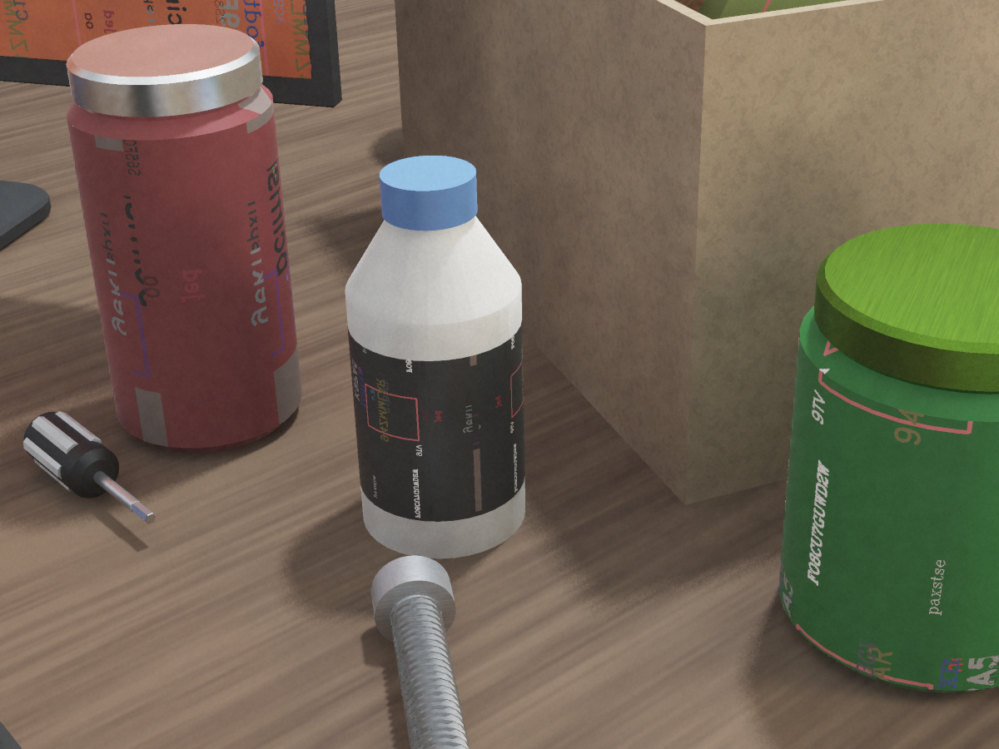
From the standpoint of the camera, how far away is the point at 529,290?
2.068 ft

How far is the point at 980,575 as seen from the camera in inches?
16.22

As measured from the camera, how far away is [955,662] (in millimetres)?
426

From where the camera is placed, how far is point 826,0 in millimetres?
544

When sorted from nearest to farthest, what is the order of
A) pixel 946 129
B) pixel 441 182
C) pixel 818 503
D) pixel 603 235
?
pixel 818 503 < pixel 441 182 < pixel 946 129 < pixel 603 235

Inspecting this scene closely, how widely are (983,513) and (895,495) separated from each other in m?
0.023

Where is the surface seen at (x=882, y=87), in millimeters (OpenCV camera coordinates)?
(122, -91, 480)

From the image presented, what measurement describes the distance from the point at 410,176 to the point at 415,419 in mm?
77

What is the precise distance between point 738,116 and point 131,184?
20.3 cm

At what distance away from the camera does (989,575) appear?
0.412m

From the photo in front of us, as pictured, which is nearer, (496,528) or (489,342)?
(489,342)

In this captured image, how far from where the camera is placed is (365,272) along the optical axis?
473mm

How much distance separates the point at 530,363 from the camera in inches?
24.48

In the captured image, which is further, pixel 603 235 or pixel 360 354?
pixel 603 235

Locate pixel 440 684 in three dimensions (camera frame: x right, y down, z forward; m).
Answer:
(-0.016, 0.086, 0.420)

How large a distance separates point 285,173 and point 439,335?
1.242 ft

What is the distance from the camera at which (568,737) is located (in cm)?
42.7
